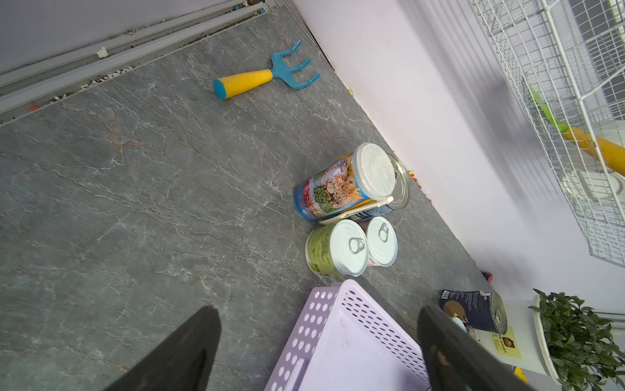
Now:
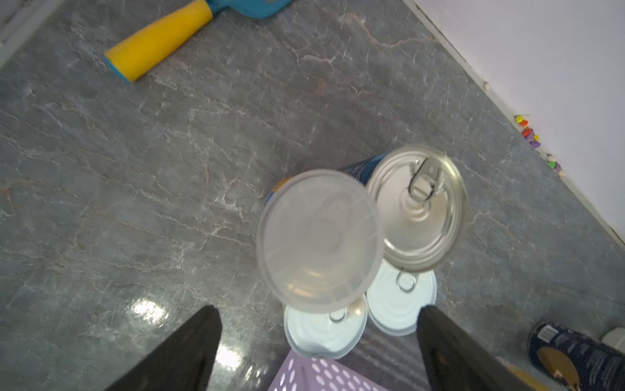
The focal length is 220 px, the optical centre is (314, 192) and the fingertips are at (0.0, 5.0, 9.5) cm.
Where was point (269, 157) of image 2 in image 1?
[297, 162]
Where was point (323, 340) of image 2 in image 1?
[348, 264]
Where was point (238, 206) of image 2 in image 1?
[279, 189]
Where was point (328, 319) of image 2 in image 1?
[349, 250]
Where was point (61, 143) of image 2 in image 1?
[169, 123]
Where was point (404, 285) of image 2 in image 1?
[382, 238]
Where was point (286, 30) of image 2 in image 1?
[304, 98]
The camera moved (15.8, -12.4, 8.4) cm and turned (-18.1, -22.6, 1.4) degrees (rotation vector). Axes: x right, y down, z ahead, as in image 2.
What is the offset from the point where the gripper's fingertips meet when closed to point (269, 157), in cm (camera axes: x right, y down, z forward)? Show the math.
Same point in image 1: (297, 162)
Lens distortion: small
Corrected for the turn = (297, 162) rotated by (18.1, 22.6, -1.4) degrees = (388, 80)
Parallax in x = 388 - 269 = 119 px
Pixels from centre = 388 - 314 = 74 px
Depth = (focal length * move right - pixels from centre * move ahead) / parallax = (220 * 15.8 - 74 * 8.4) / 119 = (3476 - 621.6) / 119 = 2854.4 / 119 = 24.0 cm
Right of the camera: about -5.0 cm
Down from the camera: about -3.6 cm
From the fingertips = (right, down, depth) - fingertips = (-5.0, -3.6, 24.0) - (0.0, 5.0, 9.5) = (-5.0, -8.6, 14.5) cm
Is that point where the fingertips would close? no
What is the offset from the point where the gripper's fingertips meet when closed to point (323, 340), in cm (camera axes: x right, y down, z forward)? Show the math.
Same point in image 1: (348, 264)
Lens distortion: small
Corrected for the turn = (348, 264) rotated by (18.1, 22.6, -1.4) degrees = (445, 194)
Parallax in y = 194 - 340 = -146 px
Pixels from centre = 194 - 192 = 2 px
Depth = (focal length * move down - pixels from centre * move ahead) / parallax = (220 * (-12.4) - 2 * 8.4) / (-146) = (-2728 - 16.8) / (-146) = -2744.8 / (-146) = 18.8 cm
Right of the camera: about 0.7 cm
Down from the camera: about 11.9 cm
From the fingertips = (right, down, depth) - fingertips = (0.7, 11.9, 18.8) - (0.0, 5.0, 9.5) = (0.7, 6.9, 9.3) cm
Is that point where the fingertips would close? no
